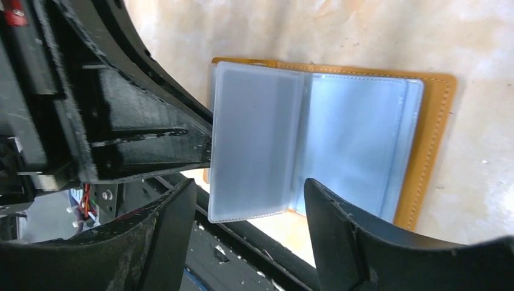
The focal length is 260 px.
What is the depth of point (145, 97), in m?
0.14
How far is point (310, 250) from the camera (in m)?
0.19
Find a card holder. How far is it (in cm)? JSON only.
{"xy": [322, 127], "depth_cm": 16.2}
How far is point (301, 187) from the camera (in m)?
0.18
